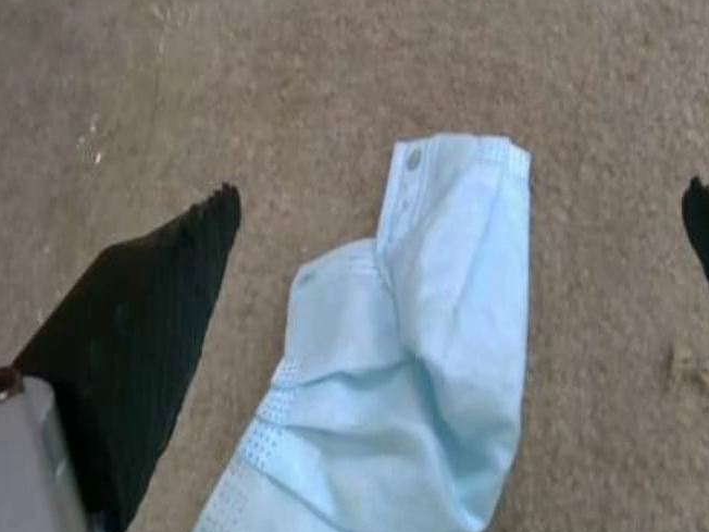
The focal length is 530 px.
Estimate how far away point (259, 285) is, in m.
0.194
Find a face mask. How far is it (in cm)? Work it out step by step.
Pixel: (380, 441)
Edge pixels: (286, 337), (519, 432)
Size in pixels = sqrt((519 - 286)**2 + (432 - 337)**2) = 252 px
Real size ~ 7.6 cm
Depth = focal length * real size / size in pixels = 530 * 7.6 / 252 = 16.0 cm
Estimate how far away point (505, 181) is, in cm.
17.9
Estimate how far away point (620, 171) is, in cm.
19.1
